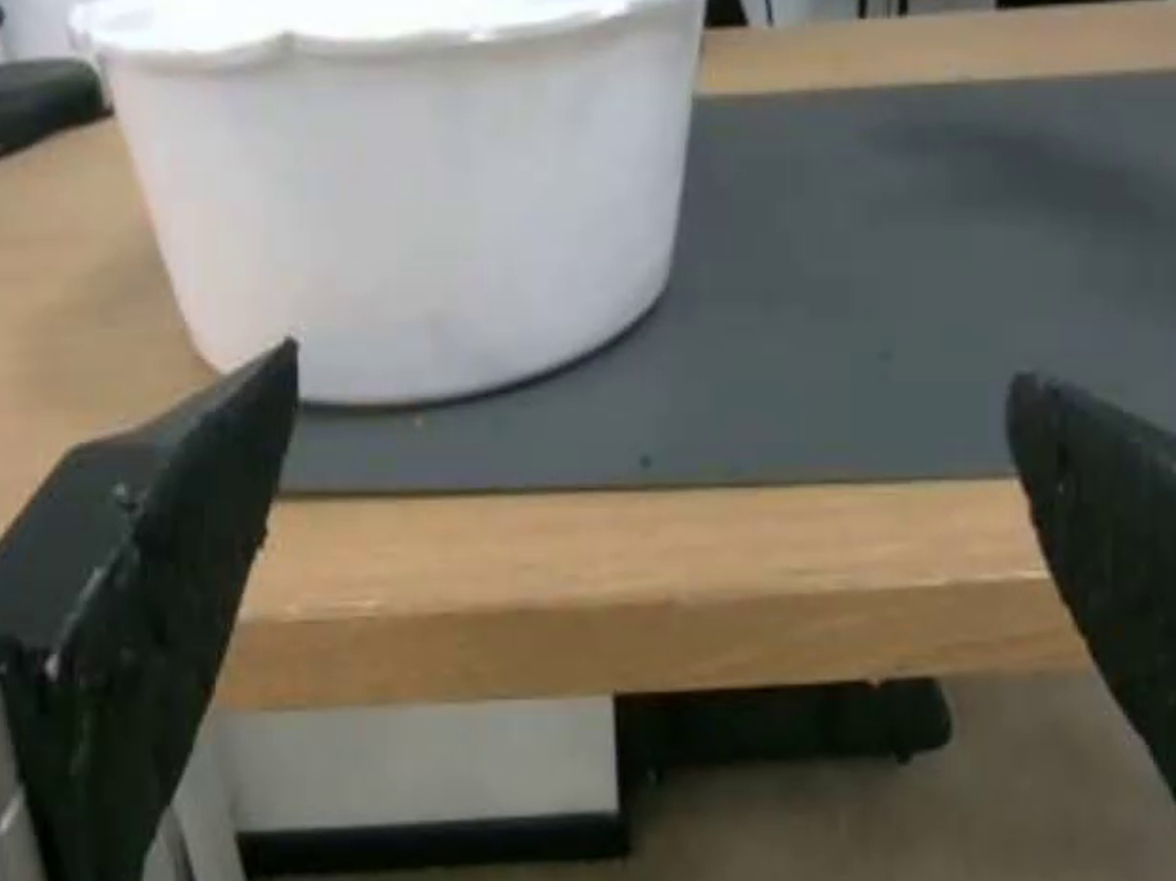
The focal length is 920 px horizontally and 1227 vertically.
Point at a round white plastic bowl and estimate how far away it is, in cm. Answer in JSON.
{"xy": [411, 148], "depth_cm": 25.9}
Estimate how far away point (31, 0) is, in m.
0.84
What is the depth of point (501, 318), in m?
0.29
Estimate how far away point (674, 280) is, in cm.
37.8
